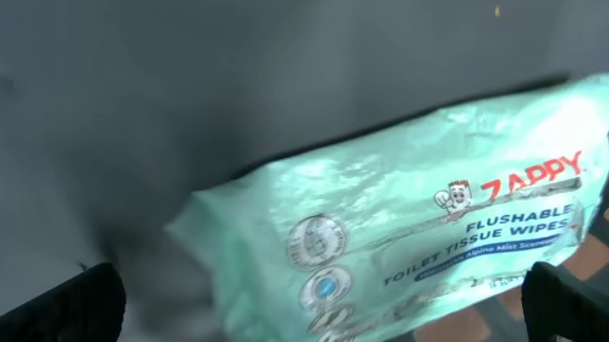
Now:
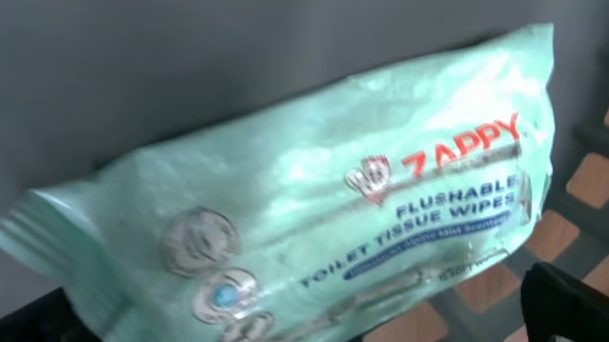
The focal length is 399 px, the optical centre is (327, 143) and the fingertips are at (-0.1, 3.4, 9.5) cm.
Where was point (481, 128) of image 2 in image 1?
[549, 162]
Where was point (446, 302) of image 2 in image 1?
[491, 309]
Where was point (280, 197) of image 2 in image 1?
[383, 209]
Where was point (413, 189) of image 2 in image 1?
[486, 210]
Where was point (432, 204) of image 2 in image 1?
[497, 223]
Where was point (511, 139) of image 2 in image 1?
[573, 174]
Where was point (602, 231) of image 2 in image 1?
out of view
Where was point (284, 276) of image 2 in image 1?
[372, 275]
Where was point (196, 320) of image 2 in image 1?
[299, 307]
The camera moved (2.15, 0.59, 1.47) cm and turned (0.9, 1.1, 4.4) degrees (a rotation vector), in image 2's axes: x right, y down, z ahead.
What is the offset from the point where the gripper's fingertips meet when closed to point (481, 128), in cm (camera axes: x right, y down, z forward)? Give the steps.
Match in image 1: (549, 162)
Lens distortion: small
Without the rotation = (549, 162) rotated by (-0.9, -1.1, -4.4) degrees = (540, 151)
Shift in x = 540 − 481 = 59 px
Pixels from centre = 540 − 327 = 213 px
Depth = (focal length × move right − pixels from centre × move ahead) / shift = (399 × 2.15 − 213 × 1.47) / 59 = (857.85 − 313.11) / 59 = 544.74 / 59 = 9.2 cm
Right of the camera = (x − centre x) × depth / focal length = (481 − 327) × 9.2 / 399 = 3.6 cm
Down from the camera = (y − centre y) × depth / focal length = (128 − 143) × 9.2 / 399 = -0.3 cm
Offset = (right, down, depth) − fingertips = (3.6, -0.3, 9.2) − (-0.1, 3.4, 9.5) = (3.7, -3.7, -0.3) cm
Between the fingers? no
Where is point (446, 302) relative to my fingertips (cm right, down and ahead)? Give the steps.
Match in image 1: (491, 309)
Lens distortion: small
Without the rotation = (491, 309) rotated by (-0.9, -1.1, -4.4) degrees = (496, 302)
Shift in x = 496 − 446 = 50 px
Pixels from centre = 496 − 327 = 169 px
Depth = (focal length × move right − pixels from centre × move ahead) / shift = (399 × 2.15 − 169 × 1.47) / 50 = (857.85 − 248.43) / 50 = 609.42 / 50 = 12.2 cm
Right of the camera = (x − centre x) × depth / focal length = (446 − 327) × 12.2 / 399 = 3.6 cm
Down from the camera = (y − centre y) × depth / focal length = (302 − 143) × 12.2 / 399 = 4.9 cm
Offset = (right, down, depth) − fingertips = (3.6, 4.9, 12.2) − (-0.1, 3.4, 9.5) = (3.7, 1.5, 2.7) cm
Between the fingers? no
